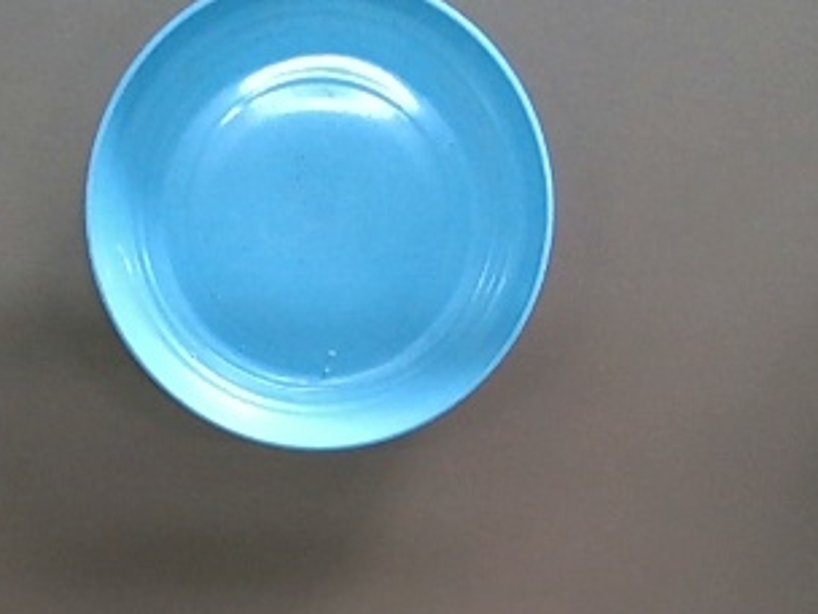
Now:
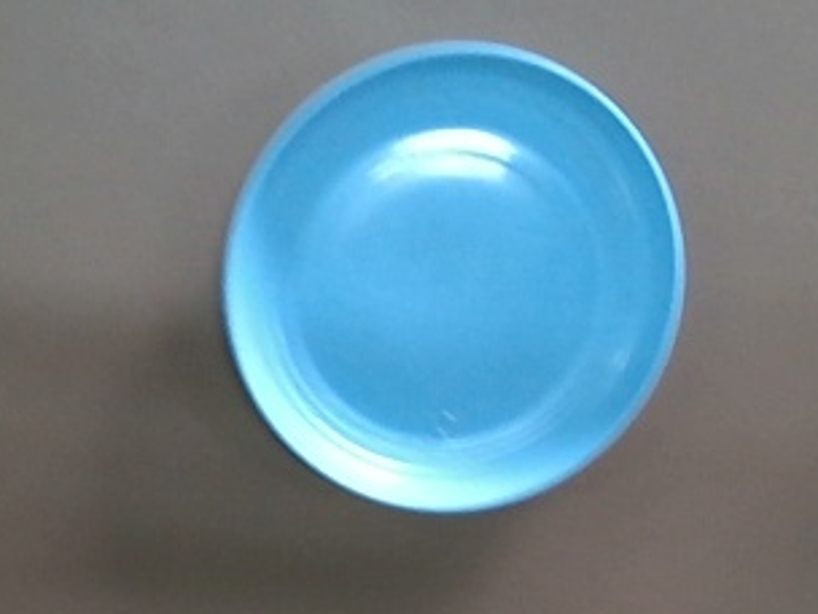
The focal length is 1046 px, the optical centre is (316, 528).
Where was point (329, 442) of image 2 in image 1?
[212, 387]
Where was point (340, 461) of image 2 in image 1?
[225, 405]
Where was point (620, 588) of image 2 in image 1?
[523, 521]
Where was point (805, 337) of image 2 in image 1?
[692, 254]
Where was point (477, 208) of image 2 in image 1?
[342, 137]
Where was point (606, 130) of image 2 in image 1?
[465, 48]
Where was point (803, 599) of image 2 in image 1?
[711, 523]
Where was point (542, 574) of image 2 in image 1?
[442, 511]
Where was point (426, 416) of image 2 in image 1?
[309, 353]
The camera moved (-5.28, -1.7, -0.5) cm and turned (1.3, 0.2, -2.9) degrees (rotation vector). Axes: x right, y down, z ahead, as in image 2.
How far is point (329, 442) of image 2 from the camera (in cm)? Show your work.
Same point in image 1: (212, 387)
Lens distortion: small
Without the rotation = (212, 387) rotated by (-1.3, -0.2, 2.9) degrees = (215, 406)
Shift in x = 215 − 329 = -114 px
Pixels from centre = 215 − 316 = -101 px
Depth = (focal length × move right − pixels from centre × move ahead) / shift = (1046 × (-5.28) − (-101) × (-0.5)) / (-114) = (-5522.88 − 50.5) / (-114) = -5573.38 / (-114) = 48.9 cm
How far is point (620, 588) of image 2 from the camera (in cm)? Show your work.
Same point in image 1: (523, 521)
Lens distortion: small
Without the rotation = (523, 521) rotated by (-1.3, -0.2, 2.9) degrees = (519, 555)
Shift in x = 519 − 620 = -101 px
Pixels from centre = 519 − 316 = 203 px
Depth = (focal length × move right − pixels from centre × move ahead) / shift = (1046 × (-5.28) − 203 × (-0.5)) / (-101) = (-5522.88 − (-101.5)) / (-101) = -5421.38 / (-101) = 53.7 cm
